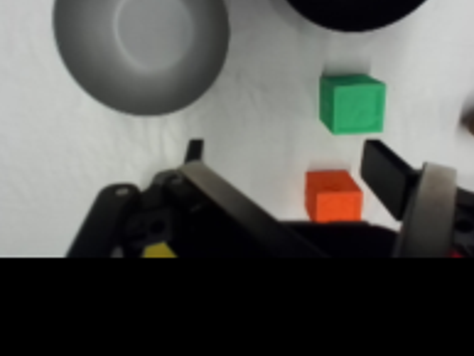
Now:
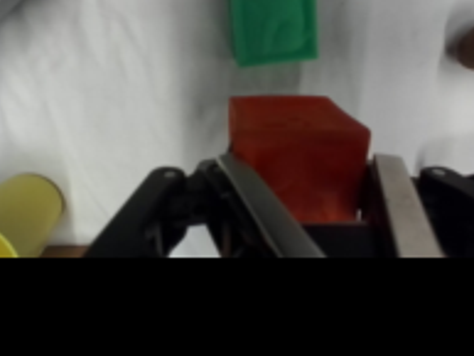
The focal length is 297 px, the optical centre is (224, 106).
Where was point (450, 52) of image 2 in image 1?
[463, 125]
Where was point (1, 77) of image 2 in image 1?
[165, 121]
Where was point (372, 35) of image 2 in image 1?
[411, 109]
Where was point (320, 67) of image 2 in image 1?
hidden
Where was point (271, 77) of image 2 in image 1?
hidden
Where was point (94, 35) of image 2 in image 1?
[230, 99]
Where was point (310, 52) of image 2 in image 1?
[377, 128]
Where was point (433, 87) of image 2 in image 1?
[450, 144]
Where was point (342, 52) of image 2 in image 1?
[390, 118]
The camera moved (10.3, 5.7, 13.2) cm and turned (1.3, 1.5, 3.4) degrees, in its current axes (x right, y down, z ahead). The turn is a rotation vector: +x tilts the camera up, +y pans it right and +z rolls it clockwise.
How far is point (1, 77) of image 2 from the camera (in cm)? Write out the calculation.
Match in image 1: (165, 121)
Lens distortion: small
Corrected for the turn = (165, 121) rotated by (-1.3, -1.5, -3.4) degrees = (158, 132)
Shift in x = 158 - 1 = 157 px
Pixels from centre = 158 - 224 = -66 px
Depth = (focal length · move right - pixels from centre · move ahead) / shift = (297 · 10.3 - (-66) · 13.2) / 157 = (3059.1 - (-871.2)) / 157 = 3930.3 / 157 = 25.0 cm
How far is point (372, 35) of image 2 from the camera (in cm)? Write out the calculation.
Match in image 1: (411, 109)
Lens distortion: small
Corrected for the turn = (411, 109) rotated by (-1.3, -1.5, -3.4) degrees = (400, 105)
Shift in y = 105 - 35 = 70 px
Pixels from centre = 105 - 106 = -1 px
Depth = (focal length · move down - pixels from centre · move ahead) / shift = (297 · 5.7 - (-1) · 13.2) / 70 = (1692.9 - (-13.2)) / 70 = 1706.1 / 70 = 24.4 cm
